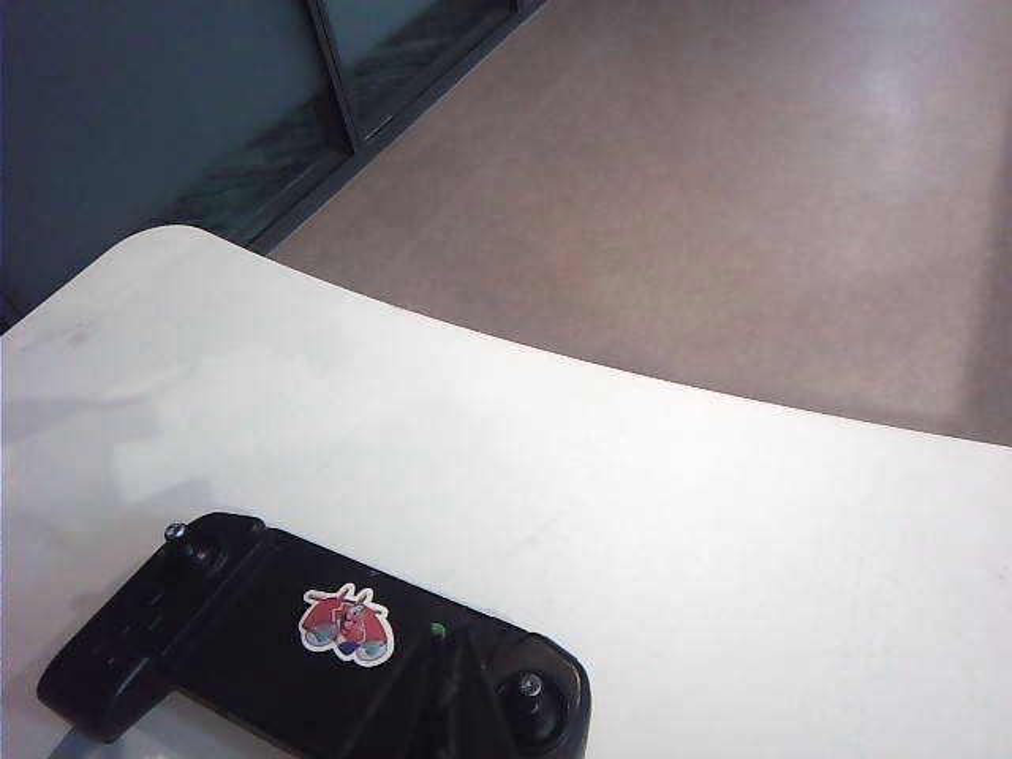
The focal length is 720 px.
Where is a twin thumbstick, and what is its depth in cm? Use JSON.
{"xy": [532, 691], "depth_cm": 27.5}
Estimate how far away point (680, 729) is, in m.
0.300
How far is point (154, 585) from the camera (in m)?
0.324
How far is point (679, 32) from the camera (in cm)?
237.5
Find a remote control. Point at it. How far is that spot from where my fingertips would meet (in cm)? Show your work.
Where the fingertips would meet: at (447, 657), depth ≈ 9.6 cm
Remote control: at (301, 649), depth ≈ 30.9 cm
Forward = object depth − fingertip depth = 30.9 − 9.6 = 21.3 cm
Right of the fingertips ≈ -8.3 cm
Down from the fingertips ≈ 7.9 cm
Distance = √(forward² + right² + down²) = √(21.3² + (-8.3)² + 7.9²) = 24.2 cm
